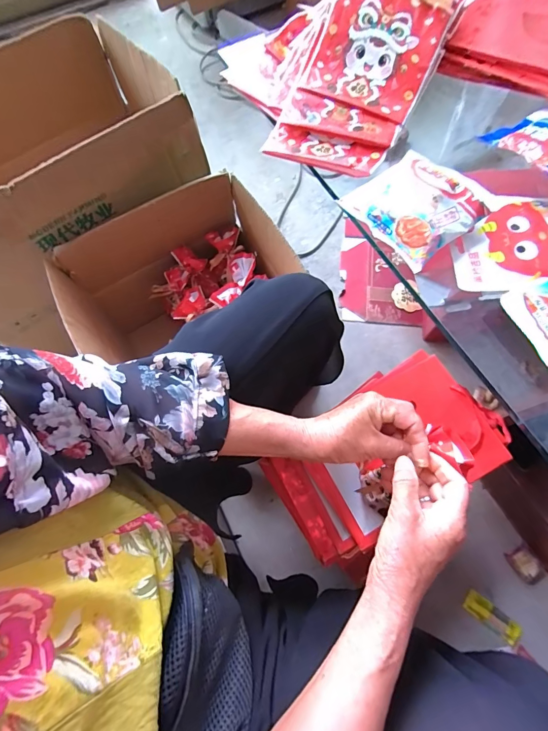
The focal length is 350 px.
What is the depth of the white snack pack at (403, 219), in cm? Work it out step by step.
Opposite edges: (377, 238), (457, 172)
True size ≈ 11.0 cm
Apparent size = √((457 − 377)² + (238 − 172)²) = 104 px
Depth = focal length × true size / apparent size = 350 × 11.0 / 104 = 37.0 cm
